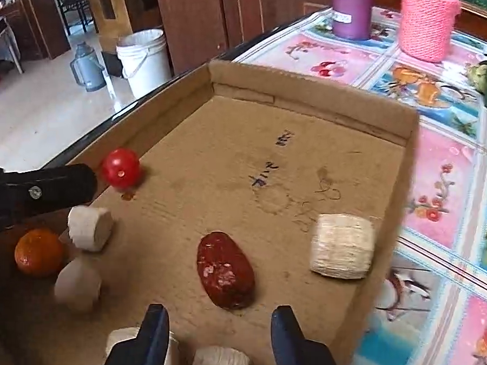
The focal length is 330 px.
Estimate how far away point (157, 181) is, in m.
0.24
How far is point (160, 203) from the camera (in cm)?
22.9
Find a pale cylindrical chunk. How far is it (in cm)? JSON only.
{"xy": [344, 240], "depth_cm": 15.7}
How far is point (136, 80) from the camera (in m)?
1.79
